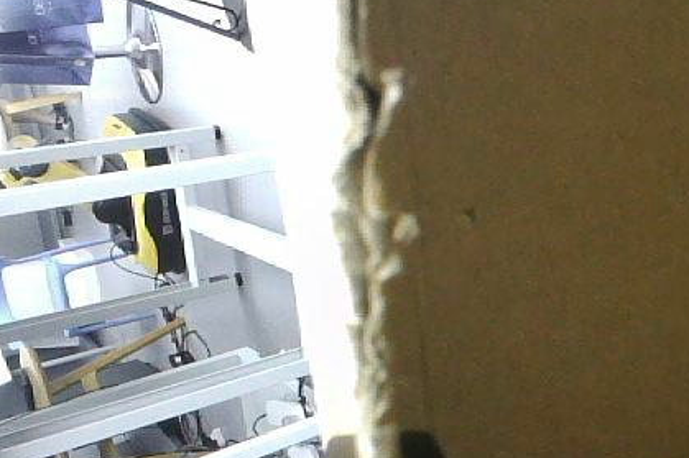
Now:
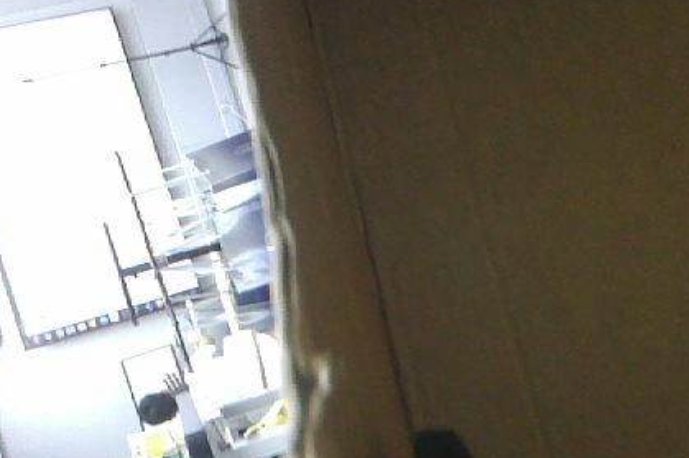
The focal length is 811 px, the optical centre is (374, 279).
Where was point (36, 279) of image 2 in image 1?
out of view
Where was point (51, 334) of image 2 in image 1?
out of view
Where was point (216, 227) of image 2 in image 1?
out of view
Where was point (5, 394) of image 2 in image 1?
out of view
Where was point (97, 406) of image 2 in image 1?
out of view
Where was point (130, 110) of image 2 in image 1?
out of view
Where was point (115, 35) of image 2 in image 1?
out of view
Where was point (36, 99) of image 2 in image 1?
out of view
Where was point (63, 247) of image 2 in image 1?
out of view
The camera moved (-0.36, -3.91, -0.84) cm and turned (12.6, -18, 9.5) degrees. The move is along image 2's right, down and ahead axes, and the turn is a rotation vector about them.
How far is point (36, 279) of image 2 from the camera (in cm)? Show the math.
Match in image 1: out of view, so can't triangulate
Depth by eye ≈ 471.9 cm
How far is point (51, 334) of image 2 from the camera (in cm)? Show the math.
Match in image 1: out of view, so can't triangulate
Depth by eye ≈ 474.5 cm
